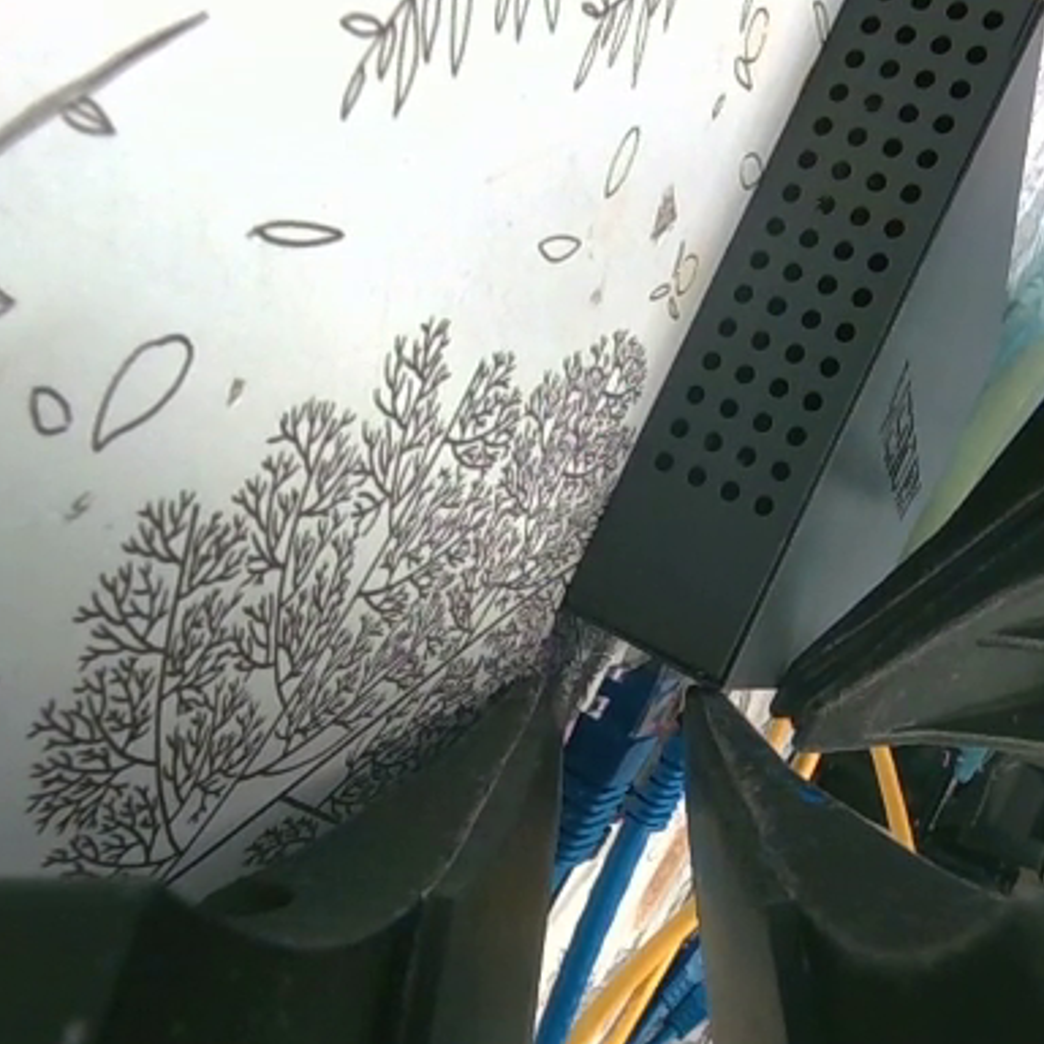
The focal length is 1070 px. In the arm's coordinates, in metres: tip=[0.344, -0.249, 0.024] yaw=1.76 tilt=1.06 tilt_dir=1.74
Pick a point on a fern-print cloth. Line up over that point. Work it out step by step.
Fern-print cloth: pixel (246, 265)
Where the gripper would land: (549, 669)
Error right in the image ~ -0.030 m
Error up in the image ~ 0.087 m
Image right, in the arm's axes = (cos(yaw), sin(yaw)) = (cos(1.76), sin(1.76)) = (-0.188, 0.982)
Image up, in the arm's axes = (-sin(yaw), cos(yaw)) = (-0.982, -0.188)
Move = error right * image right + error up * image up = -0.030 * (-0.188, 0.982) + 0.087 * (-0.982, -0.188) = (-0.080, -0.046) m
Target = tip + move = (0.344, -0.249) + (-0.080, -0.046) = (0.264, -0.295) m
Length of the move = sqrt((-0.080)**2 + (-0.046)**2) = 0.092 m
Lined up before moving (within 0.02 m)? 0.092 >= 0.02, so no
